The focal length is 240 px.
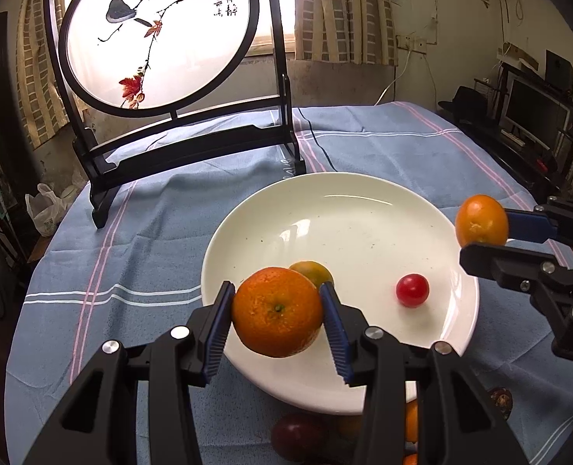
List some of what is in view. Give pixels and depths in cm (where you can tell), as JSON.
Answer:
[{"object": "smooth orange fruit", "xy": [481, 219], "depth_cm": 8.7}, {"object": "rough-skinned mandarin", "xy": [277, 310], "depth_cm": 9.6}, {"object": "black-framed round bird screen", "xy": [163, 40], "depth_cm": 21.3}, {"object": "small yellow-green citrus", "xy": [312, 272]}, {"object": "red cherry tomato", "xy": [412, 289], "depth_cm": 17.5}, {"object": "white plate", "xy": [357, 222], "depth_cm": 26.4}]

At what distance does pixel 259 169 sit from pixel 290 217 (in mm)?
137

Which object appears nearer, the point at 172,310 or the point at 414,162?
the point at 172,310

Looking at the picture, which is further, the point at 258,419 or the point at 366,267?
the point at 366,267

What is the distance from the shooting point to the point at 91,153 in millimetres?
281

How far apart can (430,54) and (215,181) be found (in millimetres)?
1270

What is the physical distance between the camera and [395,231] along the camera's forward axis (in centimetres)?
24.9

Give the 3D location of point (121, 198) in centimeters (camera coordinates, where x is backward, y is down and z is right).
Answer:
(-34.6, -6.0, -29.2)

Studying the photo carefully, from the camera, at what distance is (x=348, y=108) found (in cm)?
54.8

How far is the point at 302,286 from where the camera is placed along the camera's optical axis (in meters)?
0.11

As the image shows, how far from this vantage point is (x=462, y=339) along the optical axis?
13.4 cm

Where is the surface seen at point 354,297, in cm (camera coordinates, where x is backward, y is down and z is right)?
(-20.2, 5.8, 6.1)

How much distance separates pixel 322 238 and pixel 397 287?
96mm

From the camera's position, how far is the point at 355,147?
40.4 cm

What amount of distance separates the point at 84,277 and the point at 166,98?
27.7 cm

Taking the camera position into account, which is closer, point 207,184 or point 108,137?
point 207,184

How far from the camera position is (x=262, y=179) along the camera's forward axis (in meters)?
0.35

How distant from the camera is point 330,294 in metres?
0.11
